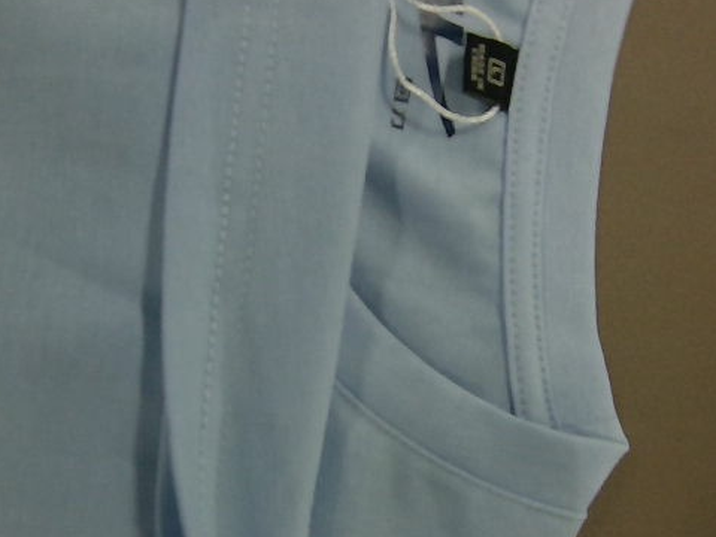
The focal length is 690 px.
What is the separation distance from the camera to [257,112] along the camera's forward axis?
15.4 cm

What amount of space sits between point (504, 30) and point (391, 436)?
0.099 meters

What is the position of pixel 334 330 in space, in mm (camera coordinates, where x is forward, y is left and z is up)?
(154, 5, -14)

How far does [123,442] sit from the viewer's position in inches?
5.74

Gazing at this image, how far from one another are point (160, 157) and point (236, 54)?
0.028 meters

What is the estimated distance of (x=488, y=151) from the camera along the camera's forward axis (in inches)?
6.48

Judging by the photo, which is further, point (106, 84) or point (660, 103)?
point (660, 103)

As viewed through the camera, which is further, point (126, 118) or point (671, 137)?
point (671, 137)

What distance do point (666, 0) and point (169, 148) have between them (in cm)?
12.6

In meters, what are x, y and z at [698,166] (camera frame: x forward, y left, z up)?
(0.176, -0.084, 0.025)

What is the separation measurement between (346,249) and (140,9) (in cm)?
6.9

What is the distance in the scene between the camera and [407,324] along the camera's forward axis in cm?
15.9

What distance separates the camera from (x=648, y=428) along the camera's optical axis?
17.0 cm

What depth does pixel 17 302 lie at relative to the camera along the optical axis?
0.143 metres

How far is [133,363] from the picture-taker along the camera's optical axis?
14.7cm

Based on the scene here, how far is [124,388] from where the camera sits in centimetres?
14.6

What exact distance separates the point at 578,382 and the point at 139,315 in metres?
0.103

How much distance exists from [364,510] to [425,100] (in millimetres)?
95

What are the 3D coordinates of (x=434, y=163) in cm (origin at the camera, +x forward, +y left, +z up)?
(16.2, -1.8, 2.4)

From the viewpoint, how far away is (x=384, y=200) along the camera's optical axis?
6.28 inches
